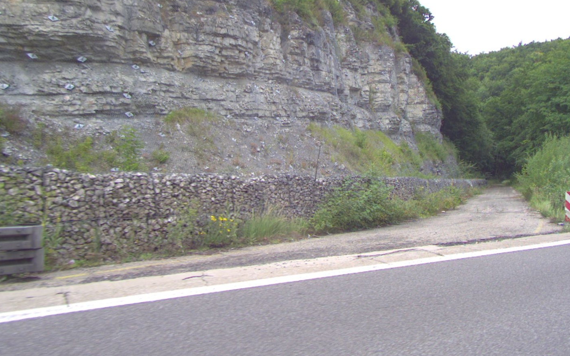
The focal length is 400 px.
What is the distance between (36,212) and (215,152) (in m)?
10.2

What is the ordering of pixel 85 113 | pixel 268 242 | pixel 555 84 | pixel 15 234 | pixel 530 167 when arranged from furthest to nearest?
1. pixel 555 84
2. pixel 530 167
3. pixel 85 113
4. pixel 268 242
5. pixel 15 234

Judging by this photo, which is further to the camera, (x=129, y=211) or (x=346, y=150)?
(x=346, y=150)

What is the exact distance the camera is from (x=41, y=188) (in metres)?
6.88

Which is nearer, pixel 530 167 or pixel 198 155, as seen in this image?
pixel 198 155

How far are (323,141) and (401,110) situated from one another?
29.1 metres

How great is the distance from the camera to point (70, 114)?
14.5m

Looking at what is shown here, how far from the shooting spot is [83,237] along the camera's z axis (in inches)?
280

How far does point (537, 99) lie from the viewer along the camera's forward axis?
53.8 meters

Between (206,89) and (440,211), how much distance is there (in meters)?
12.7

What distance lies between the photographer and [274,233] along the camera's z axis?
995 centimetres

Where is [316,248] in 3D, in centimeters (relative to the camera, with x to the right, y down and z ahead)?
(69, 146, 858)

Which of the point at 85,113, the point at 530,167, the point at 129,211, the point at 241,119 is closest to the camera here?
the point at 129,211

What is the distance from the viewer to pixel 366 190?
43.0ft

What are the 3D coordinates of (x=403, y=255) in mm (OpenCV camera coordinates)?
(2259, 1426, 7699)

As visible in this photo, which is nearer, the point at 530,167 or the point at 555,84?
the point at 530,167

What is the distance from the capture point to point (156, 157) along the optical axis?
1468cm

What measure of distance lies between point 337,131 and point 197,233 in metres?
18.6

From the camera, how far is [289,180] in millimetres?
11293

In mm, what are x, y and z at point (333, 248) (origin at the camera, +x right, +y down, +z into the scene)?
(1044, 1461, 8626)

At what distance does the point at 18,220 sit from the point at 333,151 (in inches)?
716

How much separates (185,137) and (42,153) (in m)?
5.31

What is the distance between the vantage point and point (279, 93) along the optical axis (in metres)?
22.8
